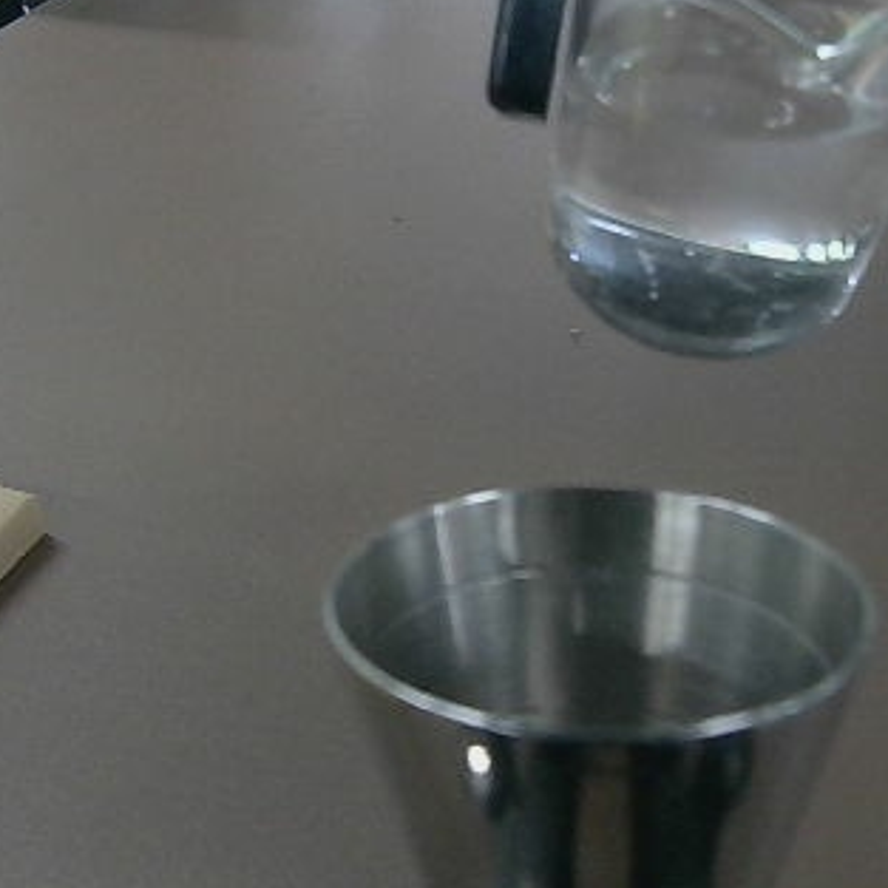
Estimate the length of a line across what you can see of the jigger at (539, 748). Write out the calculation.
True size: about 4.1 cm
Edges: (381, 748), (827, 748)
Apparent size = 827 - 381 = 446 px
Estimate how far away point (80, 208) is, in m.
0.632
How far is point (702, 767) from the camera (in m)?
0.111
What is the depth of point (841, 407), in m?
0.479
